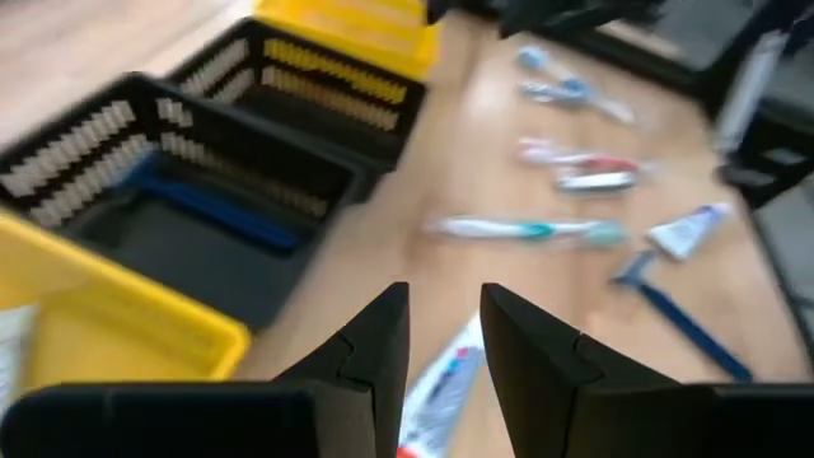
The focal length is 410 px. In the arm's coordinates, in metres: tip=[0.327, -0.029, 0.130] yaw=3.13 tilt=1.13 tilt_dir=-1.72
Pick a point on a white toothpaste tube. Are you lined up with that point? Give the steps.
White toothpaste tube: pixel (677, 235)
Spot straight below the gripper: (353, 450)
Gap right in the picture ~ 0.270 m
Gap up in the picture ~ 0.191 m
Picture right, in the arm's axes = (cos(yaw), sin(yaw)) = (cos(3.13), sin(3.13)) = (-1.000, 0.012)
Picture up, in the arm's axes = (-sin(yaw), cos(yaw)) = (-0.012, -1.000)
Move = gap right * picture right + gap up * picture up = 0.270 * (-1.000, 0.012) + 0.191 * (-0.012, -1.000) = (-0.272, -0.188) m
New position = tip + move = (0.327, -0.029) + (-0.272, -0.188) = (0.055, -0.217) m
Distance to move = sqrt((-0.272)**2 + (-0.188)**2) = 0.331 m
Lined up (within 0.02 m)? 0.331 >= 0.02, so no
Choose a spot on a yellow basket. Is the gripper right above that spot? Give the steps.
Yellow basket: pixel (374, 29)
Spot straight below the gripper: (353, 450)
Gap right in the picture ~ -0.026 m (measured parallel to the ground, though from here the point appears right of the landing spot)
Gap up in the picture ~ 0.384 m
Picture right, in the arm's axes = (cos(yaw), sin(yaw)) = (cos(3.13), sin(3.13)) = (-1.000, 0.012)
Picture up, in the arm's axes = (-sin(yaw), cos(yaw)) = (-0.012, -1.000)
Move = gap right * picture right + gap up * picture up = -0.026 * (-1.000, 0.012) + 0.384 * (-0.012, -1.000) = (0.021, -0.384) m
New position = tip + move = (0.327, -0.029) + (0.021, -0.384) = (0.348, -0.413) m
Distance to move = sqrt(0.021**2 + (-0.384)**2) = 0.385 m
Lined up (within 0.02 m)? 0.385 >= 0.02, so no
